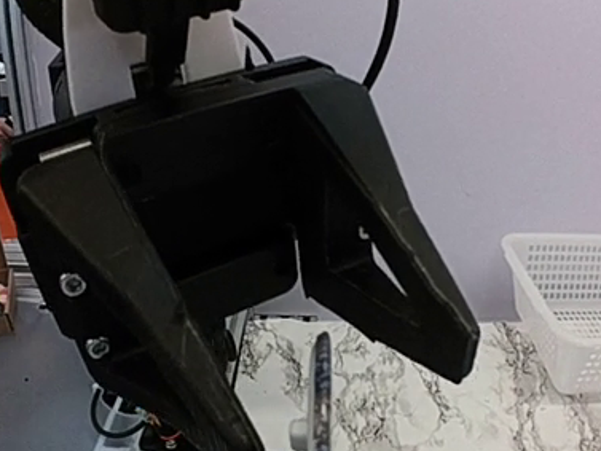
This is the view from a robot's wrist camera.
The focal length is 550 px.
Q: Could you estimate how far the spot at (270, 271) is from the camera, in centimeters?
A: 16.8 cm
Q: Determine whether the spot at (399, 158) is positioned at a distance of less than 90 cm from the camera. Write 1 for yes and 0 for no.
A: 1
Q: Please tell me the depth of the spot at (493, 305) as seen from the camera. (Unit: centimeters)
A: 78.9 cm
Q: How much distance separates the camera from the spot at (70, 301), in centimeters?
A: 13.0 cm
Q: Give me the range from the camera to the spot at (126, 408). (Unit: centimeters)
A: 55.8 cm
